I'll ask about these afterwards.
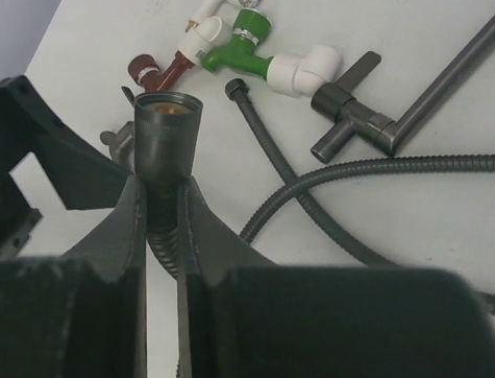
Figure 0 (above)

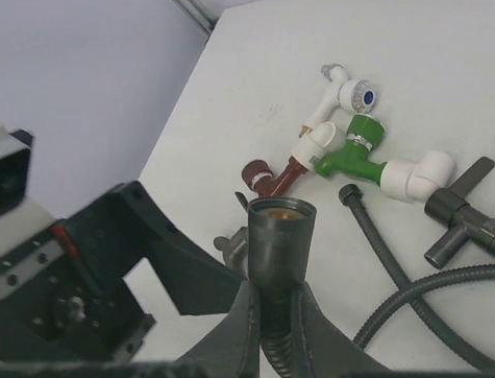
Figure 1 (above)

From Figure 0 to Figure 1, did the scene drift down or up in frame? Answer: down
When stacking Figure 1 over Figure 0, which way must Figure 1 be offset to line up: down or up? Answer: up
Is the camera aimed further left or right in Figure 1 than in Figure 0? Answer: left
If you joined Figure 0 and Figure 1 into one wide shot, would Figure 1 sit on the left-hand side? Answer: yes
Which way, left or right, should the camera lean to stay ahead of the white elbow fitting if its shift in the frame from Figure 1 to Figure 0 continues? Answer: left
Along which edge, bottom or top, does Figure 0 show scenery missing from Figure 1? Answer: bottom
